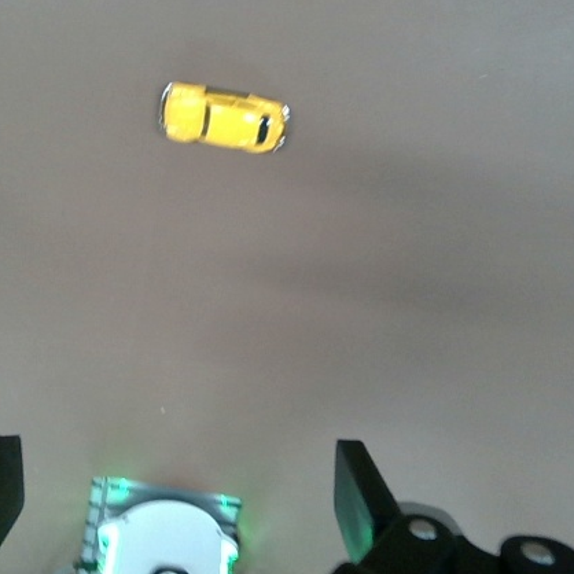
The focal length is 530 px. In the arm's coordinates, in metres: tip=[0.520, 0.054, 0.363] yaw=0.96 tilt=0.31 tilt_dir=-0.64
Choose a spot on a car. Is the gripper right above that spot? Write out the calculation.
Car: at (224, 117)
Spot straight below the gripper: (205, 159)
Gap right in the image ≈ 0.018 m
Gap up in the image ≈ 0.046 m
Image right, in the arm's axes = (cos(yaw), sin(yaw)) = (cos(0.96), sin(0.96)) = (0.574, 0.819)
Image up, in the arm's axes = (-sin(yaw), cos(yaw)) = (-0.819, 0.574)
Move = gap right * image right + gap up * image up = 0.018 * (0.574, 0.819) + 0.046 * (-0.819, 0.574) = (-0.027, 0.041) m
Target = tip + move = (0.520, 0.054) + (-0.027, 0.041) = (0.493, 0.095) m
Length of the move = sqrt((-0.027)^2 + 0.041^2) = 0.049 m
Lined up (within 0.02 m)? 0.049 >= 0.02, so no
